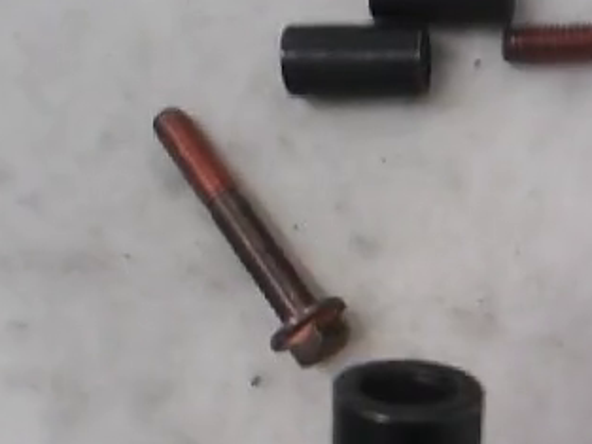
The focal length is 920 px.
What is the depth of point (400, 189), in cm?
22.4
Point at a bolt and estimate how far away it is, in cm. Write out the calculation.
Location: (314, 333)
Edge pixels: (180, 170), (332, 354)
Size in the image = √((332 - 180)² + (354 - 170)²) = 239 px
Real size ≈ 5.8 cm
Depth = focal length × real size / size in the image = 920 × 5.8 / 239 = 22.3 cm
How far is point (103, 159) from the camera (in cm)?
23.4
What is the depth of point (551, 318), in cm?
21.7
